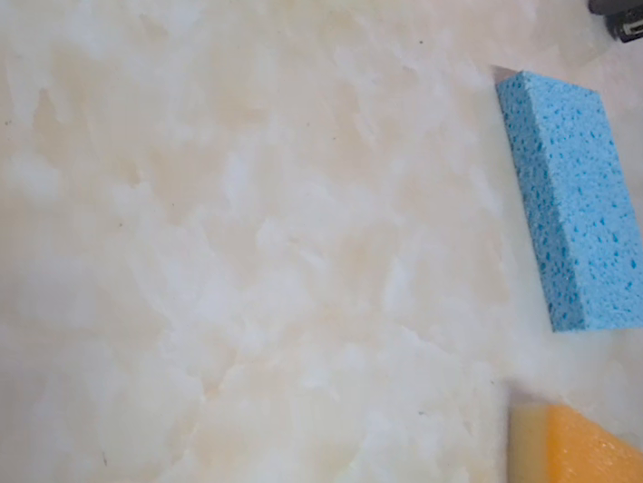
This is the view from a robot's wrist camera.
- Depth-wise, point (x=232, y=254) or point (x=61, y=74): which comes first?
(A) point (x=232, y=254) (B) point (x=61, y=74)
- (B) point (x=61, y=74)
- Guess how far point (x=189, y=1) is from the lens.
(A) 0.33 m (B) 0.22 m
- (B) 0.22 m
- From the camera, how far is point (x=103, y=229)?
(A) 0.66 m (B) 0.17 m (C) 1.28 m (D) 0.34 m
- (B) 0.17 m
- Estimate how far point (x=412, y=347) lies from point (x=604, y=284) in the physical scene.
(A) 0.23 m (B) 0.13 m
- (B) 0.13 m
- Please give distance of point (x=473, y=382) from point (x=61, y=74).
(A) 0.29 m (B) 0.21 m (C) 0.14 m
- (B) 0.21 m
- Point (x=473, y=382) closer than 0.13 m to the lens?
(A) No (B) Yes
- (A) No
